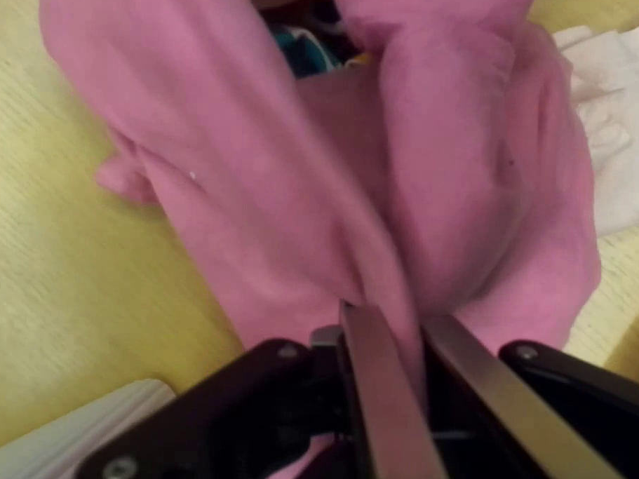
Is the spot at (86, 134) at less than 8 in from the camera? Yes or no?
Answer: No
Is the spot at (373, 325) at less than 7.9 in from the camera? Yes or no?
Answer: Yes
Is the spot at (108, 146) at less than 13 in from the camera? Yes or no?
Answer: Yes
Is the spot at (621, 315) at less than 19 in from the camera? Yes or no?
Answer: Yes
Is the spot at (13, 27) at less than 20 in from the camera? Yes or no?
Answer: Yes
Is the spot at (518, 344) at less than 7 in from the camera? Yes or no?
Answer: Yes
